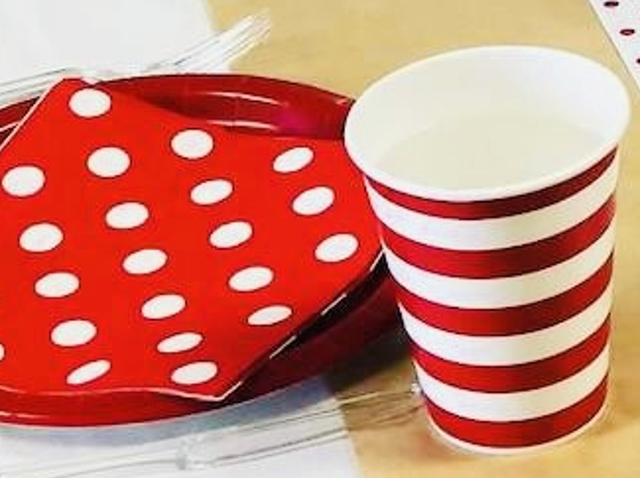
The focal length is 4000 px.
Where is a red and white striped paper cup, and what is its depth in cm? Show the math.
Pixel: (501, 235)
Opposite edges: (481, 50), (520, 451)
Size in the image = √((520 - 481)² + (451 - 50)²) = 403 px
True size ≈ 12.6 cm
Depth = focal length · true size / size in the image = 4000 · 12.6 / 403 = 125.1 cm
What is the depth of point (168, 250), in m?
1.33
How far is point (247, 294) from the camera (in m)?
1.31
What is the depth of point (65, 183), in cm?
135.9
